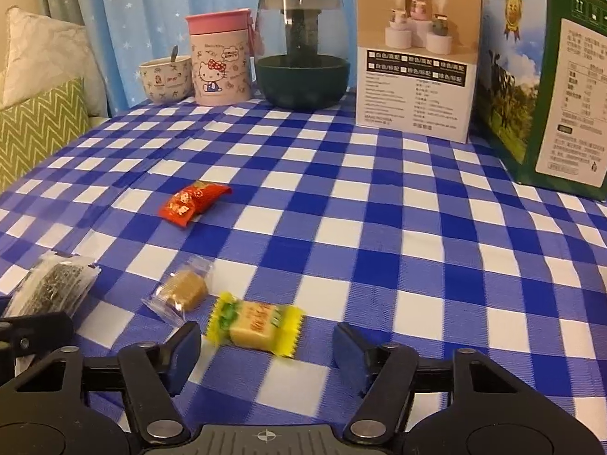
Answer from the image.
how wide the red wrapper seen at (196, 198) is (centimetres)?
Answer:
About 2.1 centimetres
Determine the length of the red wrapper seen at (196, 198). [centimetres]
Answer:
About 4.4 centimetres
